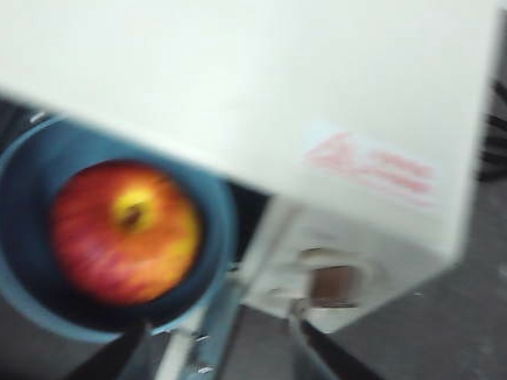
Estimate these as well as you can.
### How far are the fingers' ends from the dark-red apple located at (125,231)? I need it in millimeters. Reply in plain English.
Distance is 122 millimeters.

